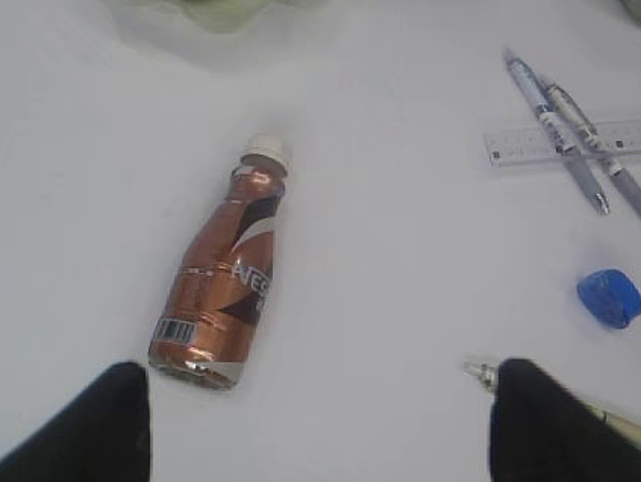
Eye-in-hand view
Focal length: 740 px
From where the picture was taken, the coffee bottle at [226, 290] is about 43.8 cm away.
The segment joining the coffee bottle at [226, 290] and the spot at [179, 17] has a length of 23.7 cm.
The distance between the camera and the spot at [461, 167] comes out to 55.5 cm.
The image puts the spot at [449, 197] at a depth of 54.5 cm.
